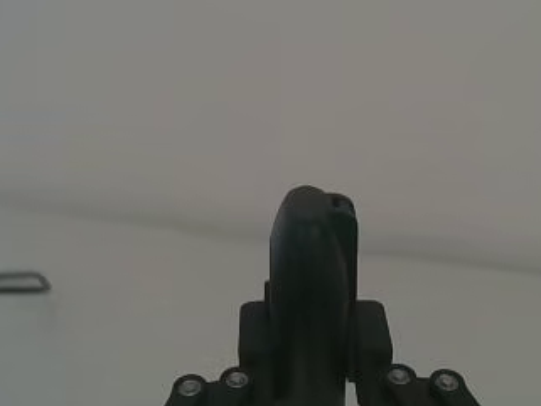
**Question:** Need the closer of the point at (452, 238) and the point at (145, 164) to the camera.
**Answer:** the point at (452, 238)

**Question:** Need the closer of the point at (235, 246) and the point at (73, 346) to the camera.
**Answer:** the point at (73, 346)

**Question:** How far does the point at (425, 176) lie from the point of view of this shot (millimeters)?
**Answer:** 566 mm

**Question:** Give the depth of the point at (27, 300) relative to the camera. (Unit: millimeters)
**Answer:** 543 mm

**Question:** Does the point at (147, 58) fall at a range of less than 1100 mm from the camera?
**Answer:** yes

